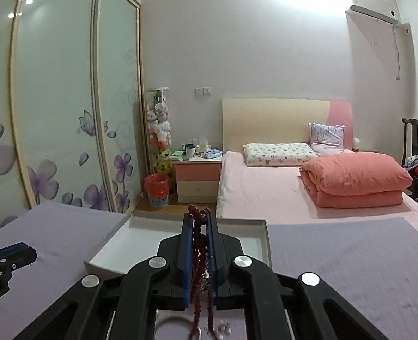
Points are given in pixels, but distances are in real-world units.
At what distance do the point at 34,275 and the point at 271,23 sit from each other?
2.558 metres

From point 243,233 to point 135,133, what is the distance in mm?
1938

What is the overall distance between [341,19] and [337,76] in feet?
2.414

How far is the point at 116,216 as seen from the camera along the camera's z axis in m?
0.543

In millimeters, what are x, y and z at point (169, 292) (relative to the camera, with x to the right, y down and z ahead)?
(-12, 40, 61)

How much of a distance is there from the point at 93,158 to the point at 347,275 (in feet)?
5.378

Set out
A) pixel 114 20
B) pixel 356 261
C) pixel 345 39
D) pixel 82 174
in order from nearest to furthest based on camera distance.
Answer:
pixel 356 261 < pixel 82 174 < pixel 114 20 < pixel 345 39

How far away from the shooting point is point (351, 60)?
1.832 m

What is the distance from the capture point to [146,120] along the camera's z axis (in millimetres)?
2238

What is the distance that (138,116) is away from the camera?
217.4 cm

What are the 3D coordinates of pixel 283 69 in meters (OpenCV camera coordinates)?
(0.776, -1.035, 1.991)

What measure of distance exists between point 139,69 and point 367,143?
2746mm

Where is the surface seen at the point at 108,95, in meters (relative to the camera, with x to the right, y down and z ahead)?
(-0.824, -0.607, 1.579)

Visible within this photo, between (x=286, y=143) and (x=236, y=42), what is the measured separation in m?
1.165

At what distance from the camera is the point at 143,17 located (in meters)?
1.962

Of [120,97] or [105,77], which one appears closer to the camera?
[105,77]

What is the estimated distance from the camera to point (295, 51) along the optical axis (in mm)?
1914

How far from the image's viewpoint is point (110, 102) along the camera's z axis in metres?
1.624

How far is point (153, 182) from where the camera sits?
81.66 inches

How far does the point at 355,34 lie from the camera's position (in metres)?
1.719

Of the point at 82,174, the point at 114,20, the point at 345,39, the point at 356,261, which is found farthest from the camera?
the point at 345,39

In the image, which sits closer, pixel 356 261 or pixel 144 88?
pixel 356 261

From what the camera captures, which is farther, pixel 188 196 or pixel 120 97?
pixel 188 196
